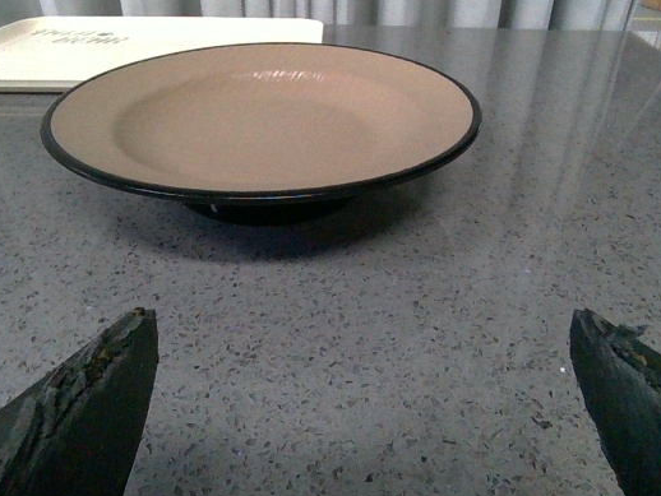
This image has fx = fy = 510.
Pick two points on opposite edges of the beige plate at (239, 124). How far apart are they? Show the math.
Physical size ≈ 21.4 cm
Edge pixels: (44, 123), (479, 123)
Apparent size = 479 − 44 = 435 px
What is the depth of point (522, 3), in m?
0.676
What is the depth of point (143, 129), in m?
0.295
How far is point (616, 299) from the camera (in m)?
0.207
